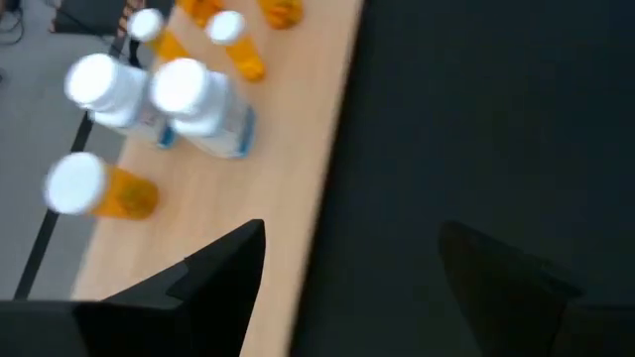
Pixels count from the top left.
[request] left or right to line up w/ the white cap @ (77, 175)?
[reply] left
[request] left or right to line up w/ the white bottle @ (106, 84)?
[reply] left
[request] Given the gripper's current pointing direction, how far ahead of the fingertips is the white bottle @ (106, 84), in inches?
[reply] about 5 inches
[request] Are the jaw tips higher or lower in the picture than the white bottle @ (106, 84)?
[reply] lower
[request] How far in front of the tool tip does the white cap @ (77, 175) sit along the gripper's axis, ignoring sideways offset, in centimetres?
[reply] about 12 centimetres
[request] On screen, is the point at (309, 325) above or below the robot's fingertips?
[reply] below
